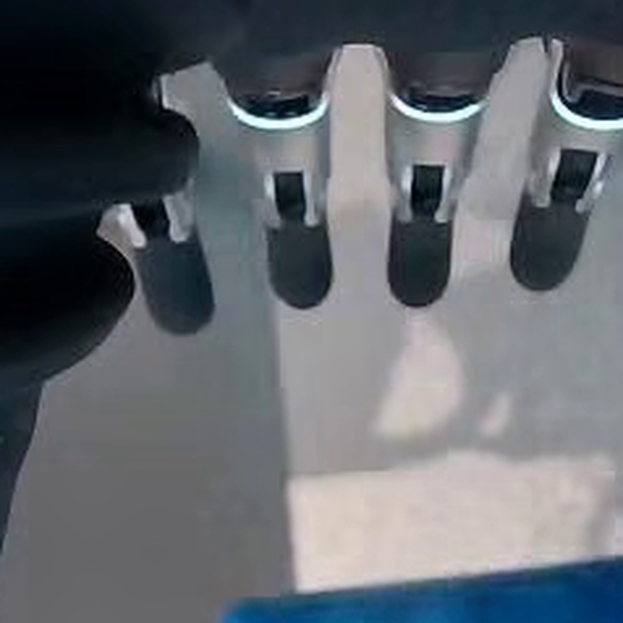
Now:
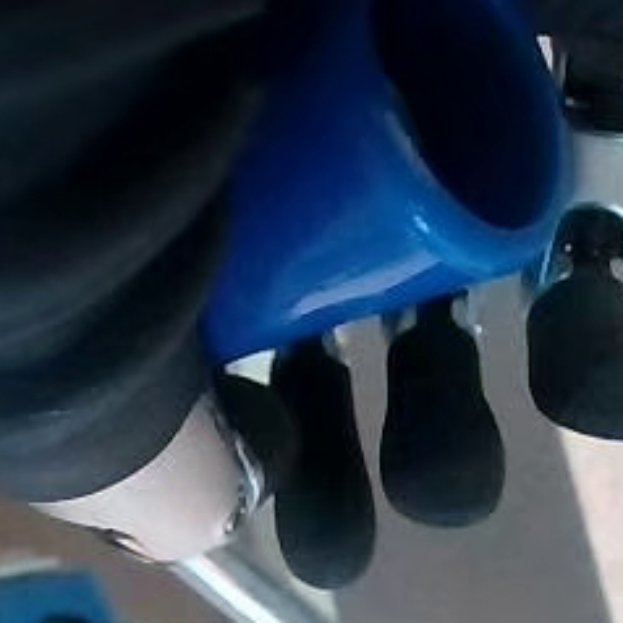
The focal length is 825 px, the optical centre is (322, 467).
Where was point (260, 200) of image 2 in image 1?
moved
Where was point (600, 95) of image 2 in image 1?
on the gripper
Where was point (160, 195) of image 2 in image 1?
on the gripper
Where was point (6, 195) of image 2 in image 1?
on the gripper
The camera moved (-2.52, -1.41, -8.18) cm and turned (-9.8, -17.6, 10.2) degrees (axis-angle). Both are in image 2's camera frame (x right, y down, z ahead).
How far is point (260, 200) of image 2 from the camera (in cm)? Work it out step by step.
Match in image 1: it moved, so can't triangulate
Estimated depth ≈ 8.9 cm
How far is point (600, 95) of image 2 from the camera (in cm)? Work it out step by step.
Match in image 1: it moves with the camera, so can't triangulate
Estimated depth ≈ 11.5 cm
